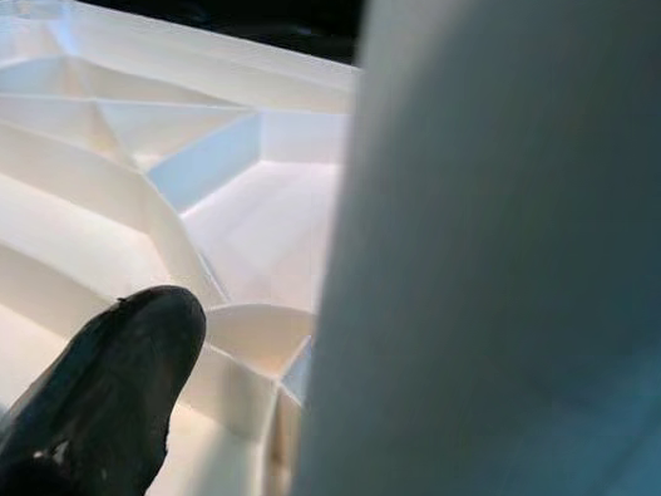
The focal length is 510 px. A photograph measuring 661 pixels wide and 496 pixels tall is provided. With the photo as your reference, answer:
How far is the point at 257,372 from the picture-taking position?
0.114 meters

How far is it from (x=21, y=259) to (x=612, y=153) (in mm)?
155

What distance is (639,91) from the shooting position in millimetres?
63

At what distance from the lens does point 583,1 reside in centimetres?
6.5

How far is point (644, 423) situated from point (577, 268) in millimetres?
29

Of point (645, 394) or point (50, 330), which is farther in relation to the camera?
point (50, 330)

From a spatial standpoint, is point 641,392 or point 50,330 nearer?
point 641,392

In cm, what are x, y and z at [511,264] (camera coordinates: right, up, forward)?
(2.7, -0.2, 7.7)

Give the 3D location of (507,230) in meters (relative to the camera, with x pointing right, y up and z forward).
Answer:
(0.027, 0.003, 0.076)

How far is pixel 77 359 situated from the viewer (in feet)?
0.215

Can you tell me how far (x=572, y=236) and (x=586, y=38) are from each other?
0.086ft

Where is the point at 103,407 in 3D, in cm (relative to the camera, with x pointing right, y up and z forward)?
(-2.9, -2.1, 6.3)

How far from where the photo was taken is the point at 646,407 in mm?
74

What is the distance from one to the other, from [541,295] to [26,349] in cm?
13.2

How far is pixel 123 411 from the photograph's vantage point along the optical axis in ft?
0.221

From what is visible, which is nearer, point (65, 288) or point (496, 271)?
point (496, 271)

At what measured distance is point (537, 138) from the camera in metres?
0.088

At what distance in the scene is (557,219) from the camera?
7.1 centimetres

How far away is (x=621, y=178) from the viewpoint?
0.216ft

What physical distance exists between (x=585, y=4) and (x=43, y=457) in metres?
0.089

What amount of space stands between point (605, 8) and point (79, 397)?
83 mm
